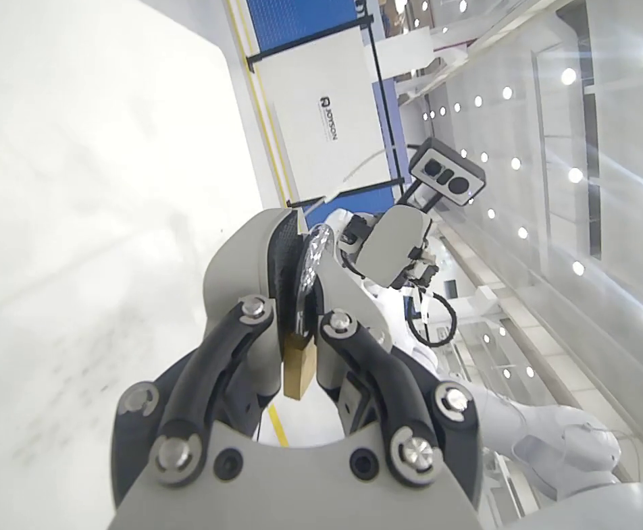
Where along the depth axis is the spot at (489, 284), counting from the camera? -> It's 810.8 centimetres away.
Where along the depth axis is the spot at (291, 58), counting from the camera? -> It's 267.2 centimetres away.
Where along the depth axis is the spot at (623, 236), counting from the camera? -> It's 635.8 centimetres away.
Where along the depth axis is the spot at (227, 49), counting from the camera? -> It's 233.4 centimetres away.
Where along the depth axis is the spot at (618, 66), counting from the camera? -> It's 575.5 centimetres away.
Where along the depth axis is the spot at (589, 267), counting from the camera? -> It's 680.4 centimetres away.
